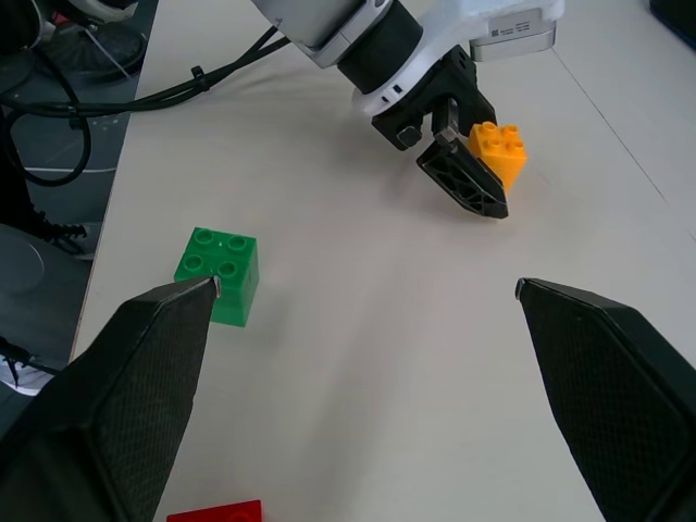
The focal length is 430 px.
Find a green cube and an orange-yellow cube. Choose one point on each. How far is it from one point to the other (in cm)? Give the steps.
Green cube: pixel (221, 255), depth ≈ 20.1 cm
Orange-yellow cube: pixel (498, 146), depth ≈ 25.8 cm
Difference in the image plane ≈ 16.4 cm
Depth difference = 25.8 − 20.1 = 5.7 cm
Total distance = √(difference in the image plane² + depth difference²) = √(16.4² + 5.7²) = 17.4 cm
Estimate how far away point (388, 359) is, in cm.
21.7
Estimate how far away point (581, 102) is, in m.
0.378
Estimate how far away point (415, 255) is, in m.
0.255
